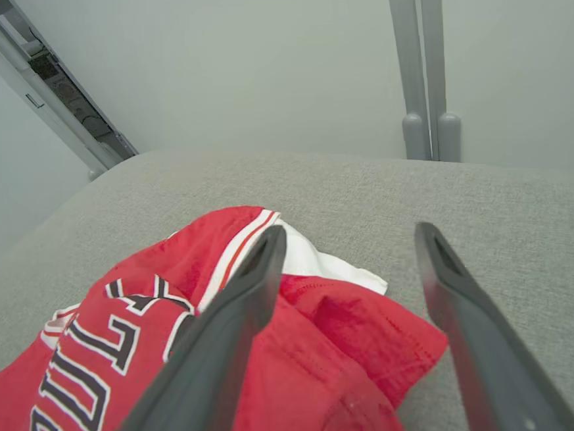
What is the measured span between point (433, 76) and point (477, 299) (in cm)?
56.2

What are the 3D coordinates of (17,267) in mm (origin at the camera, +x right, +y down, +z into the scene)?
(-343, 66, 461)

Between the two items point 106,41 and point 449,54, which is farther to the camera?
point 106,41

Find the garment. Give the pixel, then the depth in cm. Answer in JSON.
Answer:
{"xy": [325, 340], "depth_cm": 14.2}

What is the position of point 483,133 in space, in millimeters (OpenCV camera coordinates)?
(359, -151, 543)

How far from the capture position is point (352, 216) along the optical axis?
0.283 meters

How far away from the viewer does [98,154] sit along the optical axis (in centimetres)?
114.2

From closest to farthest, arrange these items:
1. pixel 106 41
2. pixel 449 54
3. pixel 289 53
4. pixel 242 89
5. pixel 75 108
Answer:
pixel 449 54 → pixel 289 53 → pixel 242 89 → pixel 106 41 → pixel 75 108

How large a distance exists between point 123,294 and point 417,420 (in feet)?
0.582

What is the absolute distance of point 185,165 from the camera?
49.1cm

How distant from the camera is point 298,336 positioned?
145 millimetres

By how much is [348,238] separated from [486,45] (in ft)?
1.355

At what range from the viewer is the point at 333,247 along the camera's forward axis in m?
0.263

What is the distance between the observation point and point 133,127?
1.139 metres

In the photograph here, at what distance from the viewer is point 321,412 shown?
12.4cm

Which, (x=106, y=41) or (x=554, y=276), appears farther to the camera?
(x=106, y=41)

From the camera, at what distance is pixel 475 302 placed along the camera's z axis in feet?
0.227

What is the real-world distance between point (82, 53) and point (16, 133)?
31.7 cm
